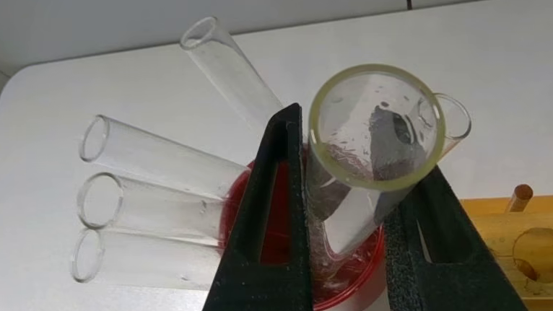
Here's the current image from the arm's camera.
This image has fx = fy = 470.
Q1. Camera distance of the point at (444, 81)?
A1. ~32 cm.

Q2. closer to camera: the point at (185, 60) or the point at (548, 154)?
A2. The point at (548, 154).

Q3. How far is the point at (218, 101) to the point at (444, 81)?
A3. ~18 cm.

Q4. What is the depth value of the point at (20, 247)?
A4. ~39 cm.

